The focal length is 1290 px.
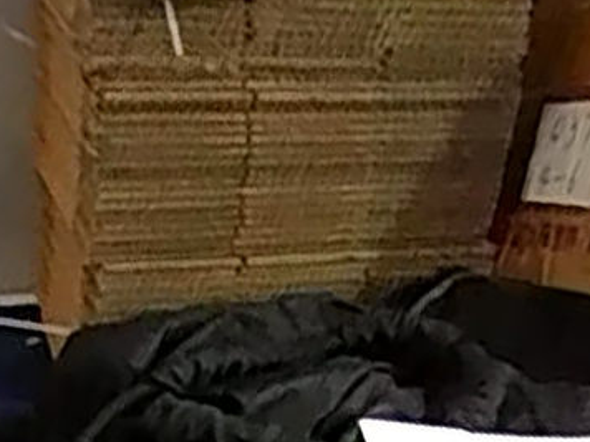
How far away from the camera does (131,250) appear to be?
36.73 inches

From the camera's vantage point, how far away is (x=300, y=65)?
90.9cm

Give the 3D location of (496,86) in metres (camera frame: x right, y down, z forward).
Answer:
(0.146, -0.098, 0.958)

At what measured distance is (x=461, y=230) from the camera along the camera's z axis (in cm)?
101.7

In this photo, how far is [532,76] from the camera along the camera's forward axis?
1.099m

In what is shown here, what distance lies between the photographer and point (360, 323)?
81.3cm

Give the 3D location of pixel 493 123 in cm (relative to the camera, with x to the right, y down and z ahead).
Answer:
(14.7, -7.3, 97.5)

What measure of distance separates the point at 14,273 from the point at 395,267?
0.353m

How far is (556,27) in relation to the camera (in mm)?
1067

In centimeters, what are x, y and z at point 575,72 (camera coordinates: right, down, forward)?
(22.8, -12.1, 107.0)

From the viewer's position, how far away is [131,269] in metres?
0.936

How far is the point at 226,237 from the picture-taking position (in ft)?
3.061

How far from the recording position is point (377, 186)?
0.997 m
